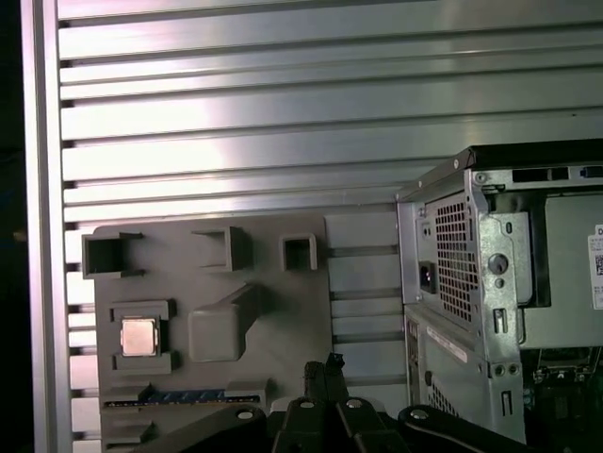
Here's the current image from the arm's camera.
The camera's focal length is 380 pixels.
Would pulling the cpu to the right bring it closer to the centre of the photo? yes
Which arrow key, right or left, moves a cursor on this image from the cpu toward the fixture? right
